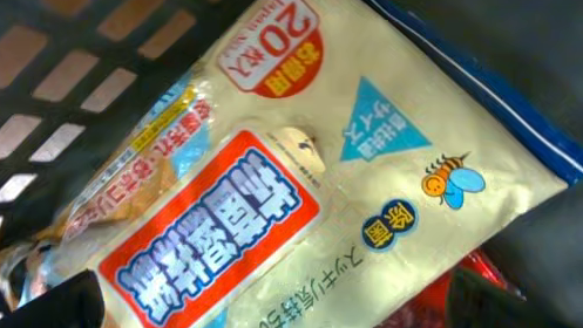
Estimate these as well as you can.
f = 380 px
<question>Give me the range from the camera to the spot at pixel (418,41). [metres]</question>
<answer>Depth: 0.137 metres.</answer>
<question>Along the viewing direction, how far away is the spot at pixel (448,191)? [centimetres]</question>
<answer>About 13.1 centimetres from the camera.</answer>
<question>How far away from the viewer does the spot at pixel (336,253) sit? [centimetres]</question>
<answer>Maybe 13.7 centimetres.</answer>
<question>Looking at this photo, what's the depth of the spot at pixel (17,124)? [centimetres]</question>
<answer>Close to 14.6 centimetres.</answer>
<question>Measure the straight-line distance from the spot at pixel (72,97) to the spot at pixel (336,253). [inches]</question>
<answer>It's about 4.8 inches.</answer>
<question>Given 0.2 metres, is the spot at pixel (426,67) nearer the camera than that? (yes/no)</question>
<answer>Yes.</answer>
